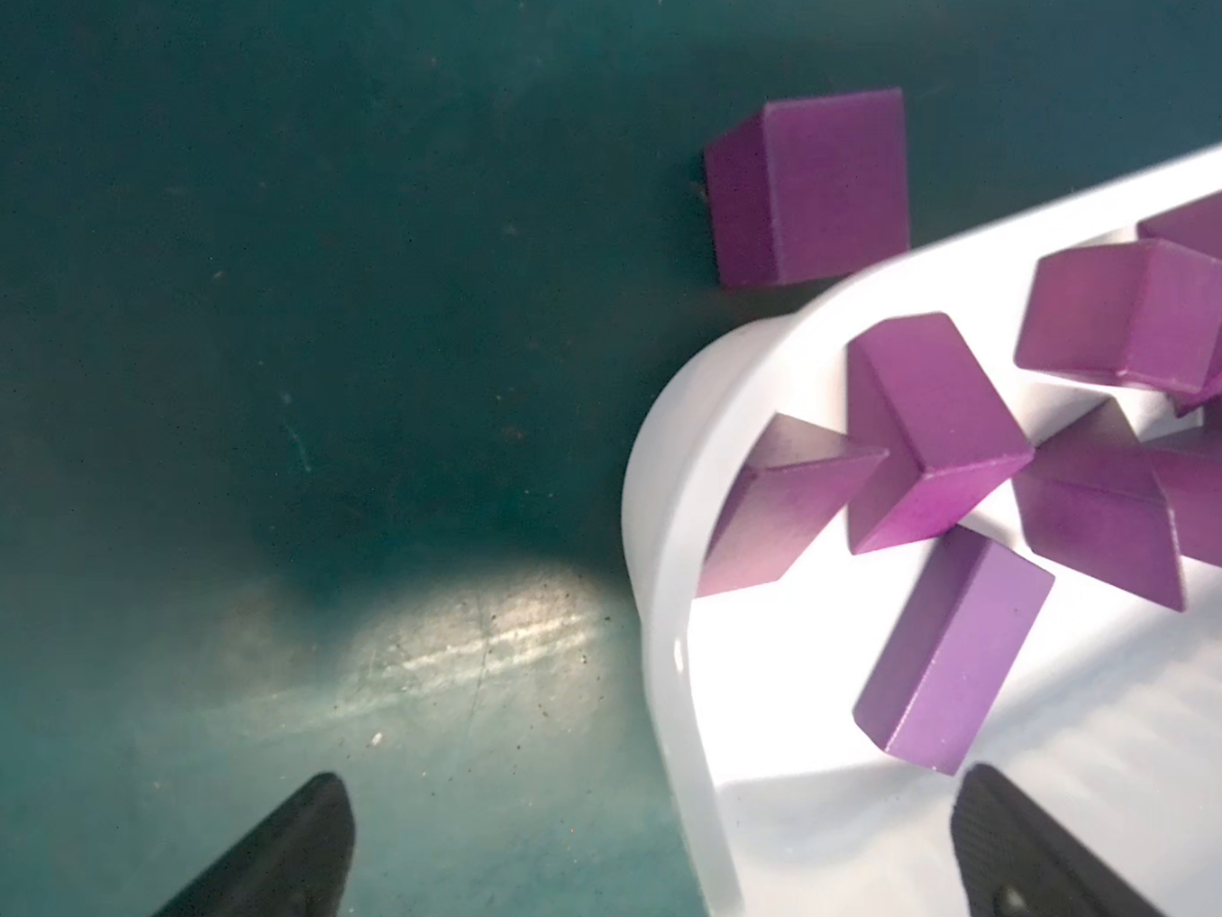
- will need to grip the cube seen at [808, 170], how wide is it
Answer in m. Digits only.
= 0.038
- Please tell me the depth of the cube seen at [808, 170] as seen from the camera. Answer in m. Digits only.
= 0.110
